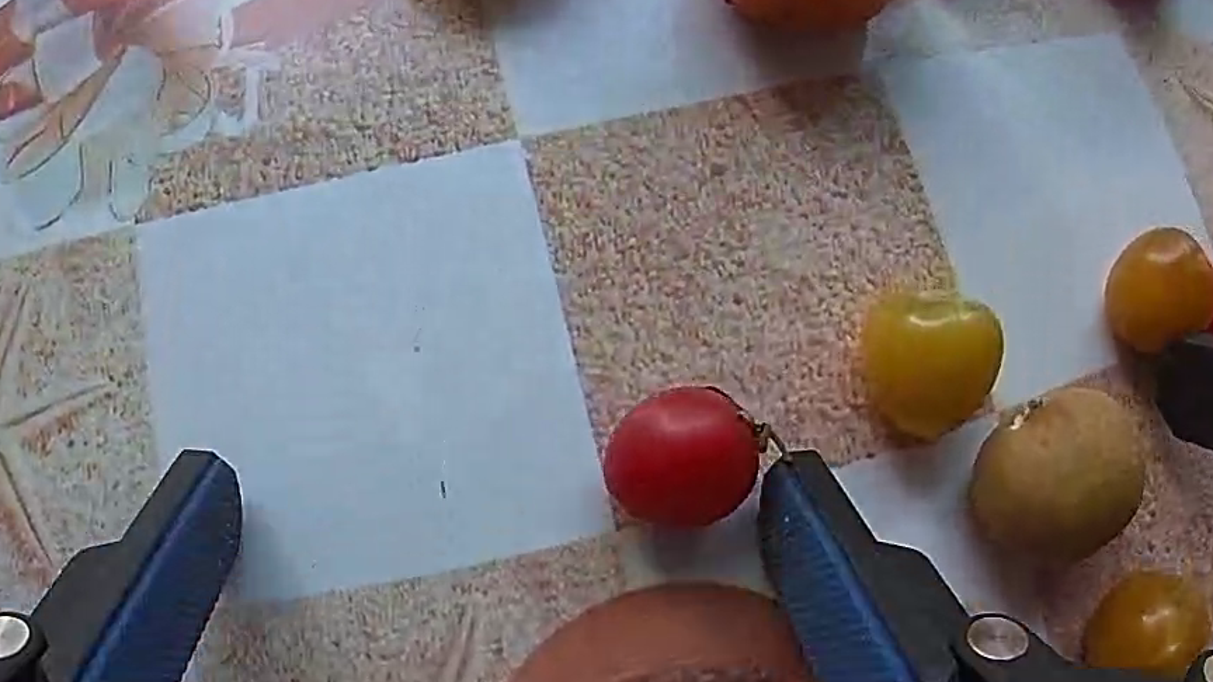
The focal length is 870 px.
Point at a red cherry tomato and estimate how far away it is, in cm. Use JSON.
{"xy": [684, 455], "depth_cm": 10.8}
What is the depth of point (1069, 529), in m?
0.098
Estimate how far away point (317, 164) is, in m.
0.140
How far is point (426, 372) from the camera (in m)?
0.128
